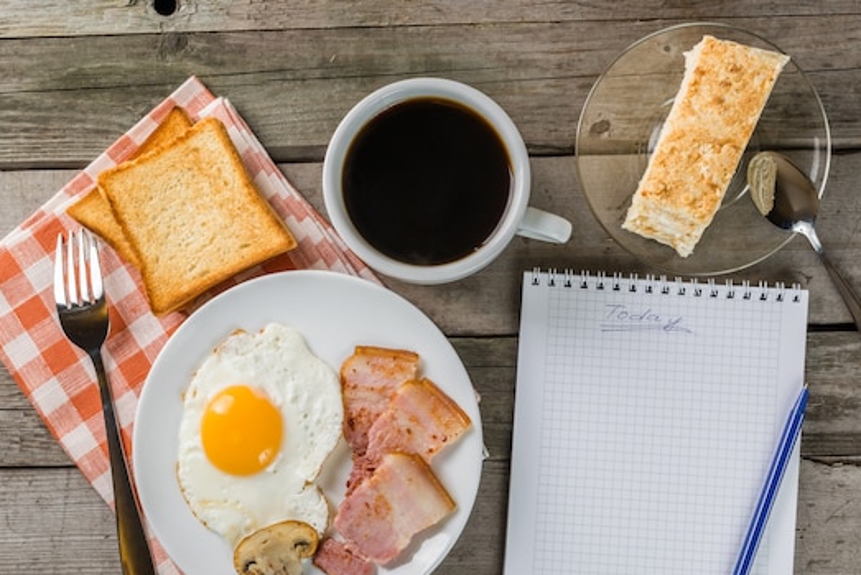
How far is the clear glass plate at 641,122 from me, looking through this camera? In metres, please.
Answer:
0.727
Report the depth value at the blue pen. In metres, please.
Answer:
0.732
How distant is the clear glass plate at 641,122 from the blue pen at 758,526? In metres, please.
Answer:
0.225
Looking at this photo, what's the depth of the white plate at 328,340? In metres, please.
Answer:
0.719
